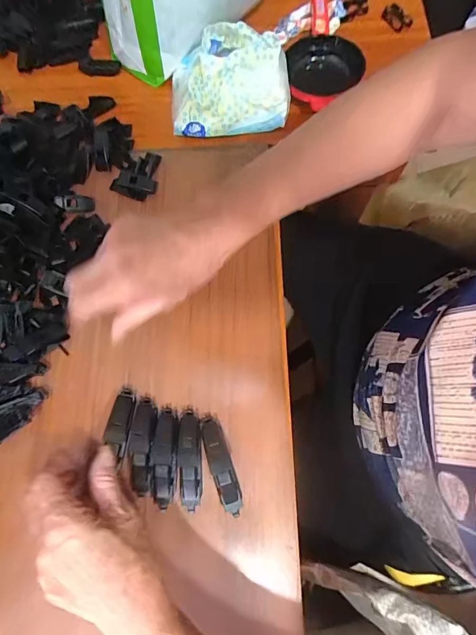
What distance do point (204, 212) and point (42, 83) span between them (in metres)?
0.356

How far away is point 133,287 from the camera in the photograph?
0.281 meters

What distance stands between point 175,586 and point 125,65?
55.8 centimetres

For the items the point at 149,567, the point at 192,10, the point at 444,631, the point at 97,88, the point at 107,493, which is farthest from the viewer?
the point at 97,88

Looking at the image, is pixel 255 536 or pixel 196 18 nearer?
pixel 255 536

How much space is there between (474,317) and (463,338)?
0.67 inches

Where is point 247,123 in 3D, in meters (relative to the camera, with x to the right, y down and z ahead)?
(0.010, -0.217, 0.423)

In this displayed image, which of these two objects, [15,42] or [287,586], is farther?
[15,42]

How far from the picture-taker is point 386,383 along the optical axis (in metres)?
0.364

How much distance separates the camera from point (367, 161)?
11.68 inches

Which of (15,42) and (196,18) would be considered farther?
(15,42)

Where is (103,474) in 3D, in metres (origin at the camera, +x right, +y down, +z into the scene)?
(-0.107, 0.124, 0.298)

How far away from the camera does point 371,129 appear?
0.278m

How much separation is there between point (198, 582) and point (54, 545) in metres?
0.129

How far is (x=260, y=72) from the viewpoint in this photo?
40.2 cm

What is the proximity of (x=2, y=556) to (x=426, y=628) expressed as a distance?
0.390 m

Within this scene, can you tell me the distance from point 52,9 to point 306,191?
1.519 ft

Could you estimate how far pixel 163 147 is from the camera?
43.5 cm

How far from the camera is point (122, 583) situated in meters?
0.243

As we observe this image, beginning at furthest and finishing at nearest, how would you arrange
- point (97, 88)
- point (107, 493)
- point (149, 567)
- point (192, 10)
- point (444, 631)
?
point (97, 88)
point (192, 10)
point (444, 631)
point (107, 493)
point (149, 567)

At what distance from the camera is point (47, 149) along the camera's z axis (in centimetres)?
41.0

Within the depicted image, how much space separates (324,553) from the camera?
41.8cm

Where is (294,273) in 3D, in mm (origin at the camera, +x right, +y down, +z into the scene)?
(94, -73, 633)
